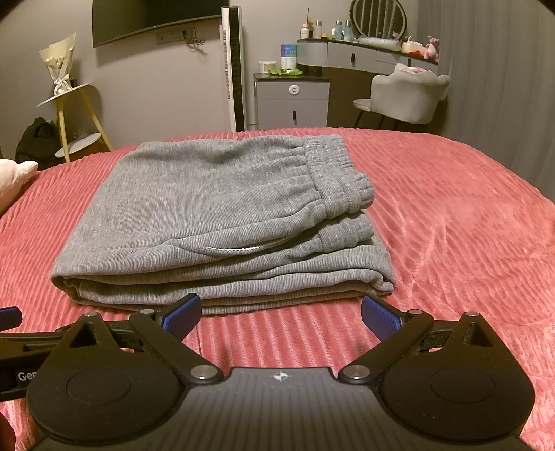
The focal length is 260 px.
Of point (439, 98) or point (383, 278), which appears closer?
point (383, 278)

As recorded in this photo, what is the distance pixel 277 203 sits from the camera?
0.256m

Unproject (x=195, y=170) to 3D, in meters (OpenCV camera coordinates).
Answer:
(-0.117, -0.093, 0.317)

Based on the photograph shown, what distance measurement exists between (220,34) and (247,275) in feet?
6.591

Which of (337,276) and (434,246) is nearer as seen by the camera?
(337,276)

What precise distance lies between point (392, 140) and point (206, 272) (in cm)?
59.8

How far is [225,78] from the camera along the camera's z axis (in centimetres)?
148.1

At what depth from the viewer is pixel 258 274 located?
0.231 metres

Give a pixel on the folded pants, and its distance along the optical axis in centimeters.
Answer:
(215,208), 25.9 centimeters

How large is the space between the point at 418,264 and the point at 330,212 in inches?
5.11

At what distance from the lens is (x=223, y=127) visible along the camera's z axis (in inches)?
77.39

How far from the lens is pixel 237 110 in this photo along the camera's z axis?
1.639m

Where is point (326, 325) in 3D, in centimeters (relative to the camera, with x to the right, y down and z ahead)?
(3.9, 7.8, 22.6)

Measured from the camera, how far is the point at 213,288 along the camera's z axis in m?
0.222

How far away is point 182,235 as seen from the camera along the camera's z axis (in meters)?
0.219

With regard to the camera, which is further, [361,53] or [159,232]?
[361,53]

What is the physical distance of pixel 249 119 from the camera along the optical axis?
1.699m

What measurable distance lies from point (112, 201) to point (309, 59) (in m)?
1.645
